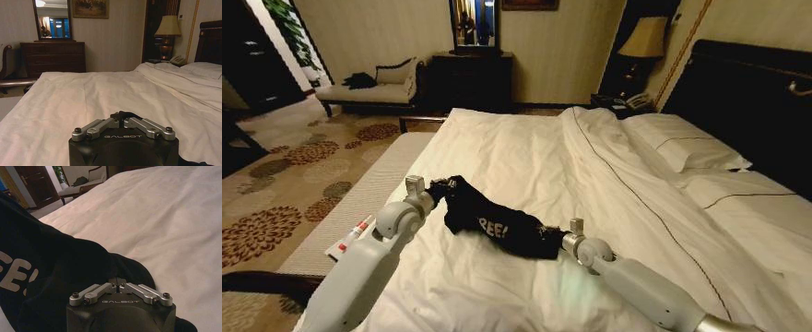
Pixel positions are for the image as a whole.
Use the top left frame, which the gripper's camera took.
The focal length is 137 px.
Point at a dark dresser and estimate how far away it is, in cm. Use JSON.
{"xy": [52, 57], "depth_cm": 259.4}
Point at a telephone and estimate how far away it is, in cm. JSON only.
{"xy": [177, 61], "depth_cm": 206.1}
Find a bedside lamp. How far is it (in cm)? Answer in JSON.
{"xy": [168, 27], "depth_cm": 211.9}
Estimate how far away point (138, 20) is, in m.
3.288
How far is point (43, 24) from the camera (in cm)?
274.4
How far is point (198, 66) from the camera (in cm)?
157.3
